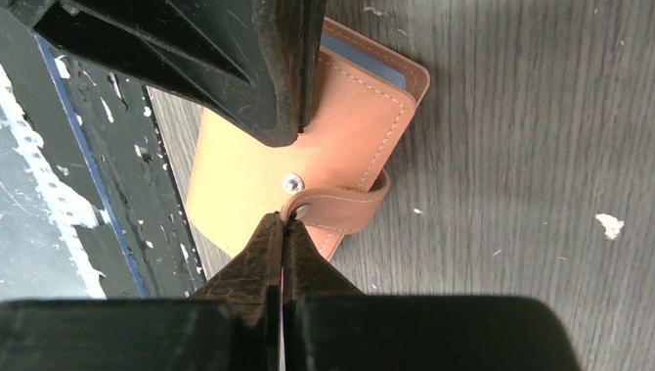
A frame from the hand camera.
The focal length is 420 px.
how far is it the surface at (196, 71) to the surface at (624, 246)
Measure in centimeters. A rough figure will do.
15 cm

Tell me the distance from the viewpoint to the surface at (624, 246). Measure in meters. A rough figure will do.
0.15 m

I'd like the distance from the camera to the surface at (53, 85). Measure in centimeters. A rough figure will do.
22 cm

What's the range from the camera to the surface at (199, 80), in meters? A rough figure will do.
0.12 m

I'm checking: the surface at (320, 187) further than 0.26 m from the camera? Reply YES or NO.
NO

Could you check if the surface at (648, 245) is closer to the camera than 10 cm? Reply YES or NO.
NO

